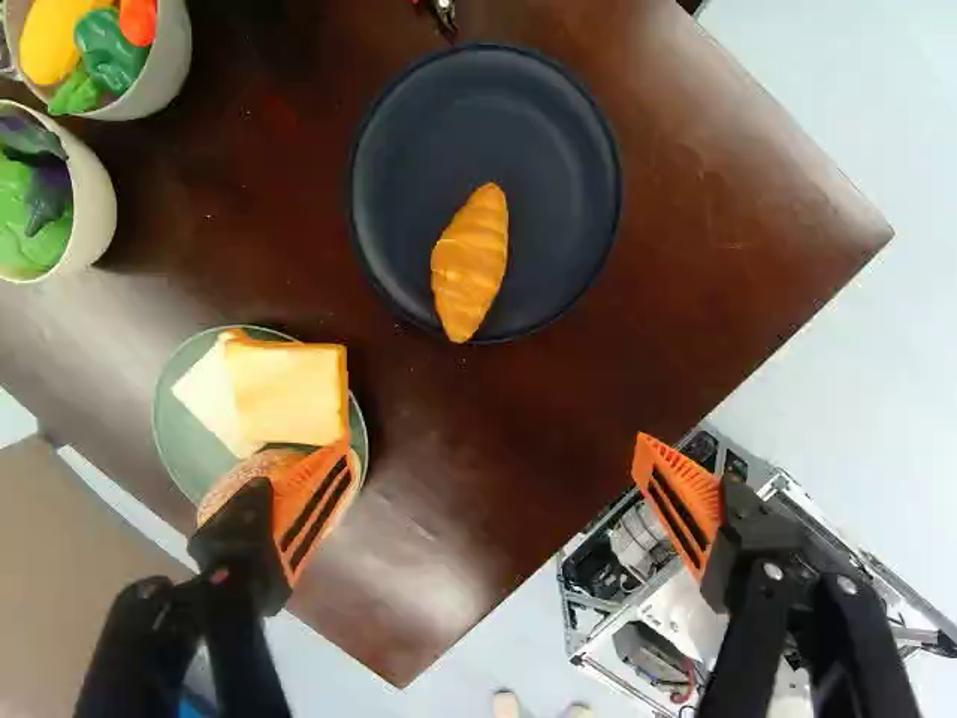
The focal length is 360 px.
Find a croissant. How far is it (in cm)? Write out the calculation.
Location: (470, 253)
Endpoints: (469, 196), (469, 337)
Apparent size = 337 - 196 = 141 px
Physical size ≈ 12.6 cm
Depth = focal length * physical size / apparent size = 360 * 12.6 / 141 = 32.2 cm
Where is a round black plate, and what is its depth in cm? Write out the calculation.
Location: (476, 115)
Endpoints: (350, 193), (619, 193)
Apparent size = 619 - 350 = 269 px
Physical size ≈ 25.1 cm
Depth = focal length * physical size / apparent size = 360 * 25.1 / 269 = 33.6 cm
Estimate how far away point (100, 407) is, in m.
0.427
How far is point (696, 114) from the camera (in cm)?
31.3
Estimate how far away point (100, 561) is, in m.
0.556
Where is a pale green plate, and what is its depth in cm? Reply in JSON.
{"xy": [195, 456], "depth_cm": 42.2}
